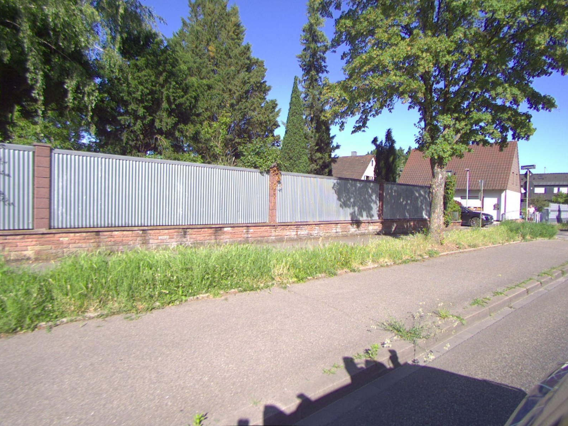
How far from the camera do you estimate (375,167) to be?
667 inches

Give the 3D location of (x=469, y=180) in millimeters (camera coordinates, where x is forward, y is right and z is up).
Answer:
(35423, 18118, 3098)

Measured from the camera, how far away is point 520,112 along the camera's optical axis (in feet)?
34.4

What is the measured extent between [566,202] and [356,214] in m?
36.0

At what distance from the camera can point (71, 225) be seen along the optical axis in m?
7.22

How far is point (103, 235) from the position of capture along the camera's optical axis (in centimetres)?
761

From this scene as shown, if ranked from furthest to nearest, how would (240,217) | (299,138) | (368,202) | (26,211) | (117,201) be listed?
(368,202) > (299,138) > (240,217) > (117,201) > (26,211)

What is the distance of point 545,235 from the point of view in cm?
1743

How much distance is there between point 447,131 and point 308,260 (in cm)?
670

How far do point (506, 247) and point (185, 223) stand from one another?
1062 centimetres

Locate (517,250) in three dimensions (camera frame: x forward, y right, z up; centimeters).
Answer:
(1152, 734, -114)

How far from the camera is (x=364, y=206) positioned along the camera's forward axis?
47.2 feet

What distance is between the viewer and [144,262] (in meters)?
4.99

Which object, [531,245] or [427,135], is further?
[531,245]

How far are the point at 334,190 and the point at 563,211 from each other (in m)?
36.3

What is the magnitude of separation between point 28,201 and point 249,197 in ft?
17.7

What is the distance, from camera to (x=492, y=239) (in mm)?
13306

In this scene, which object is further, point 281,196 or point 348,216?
point 348,216

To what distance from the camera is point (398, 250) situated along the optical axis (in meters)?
9.12

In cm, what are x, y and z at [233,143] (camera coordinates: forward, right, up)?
(2583, -378, 492)

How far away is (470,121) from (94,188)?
10.3 m

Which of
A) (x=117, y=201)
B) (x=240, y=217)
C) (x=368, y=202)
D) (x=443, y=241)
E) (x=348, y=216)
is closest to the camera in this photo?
(x=117, y=201)
